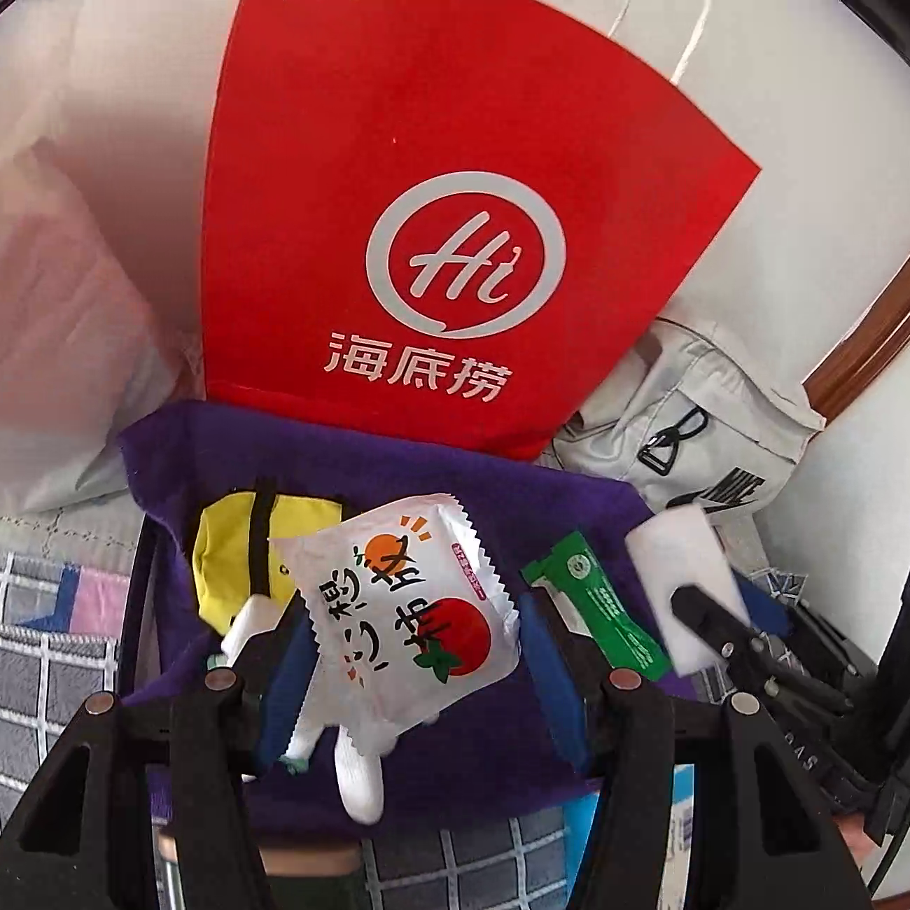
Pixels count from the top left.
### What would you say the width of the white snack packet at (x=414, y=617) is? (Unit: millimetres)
Around 53 mm across.

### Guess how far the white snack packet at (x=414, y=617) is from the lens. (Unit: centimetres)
It's about 11.2 cm away.

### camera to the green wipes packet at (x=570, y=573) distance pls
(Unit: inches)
The depth is 11.1 in.

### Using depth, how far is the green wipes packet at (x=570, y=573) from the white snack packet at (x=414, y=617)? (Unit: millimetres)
201 mm or so.

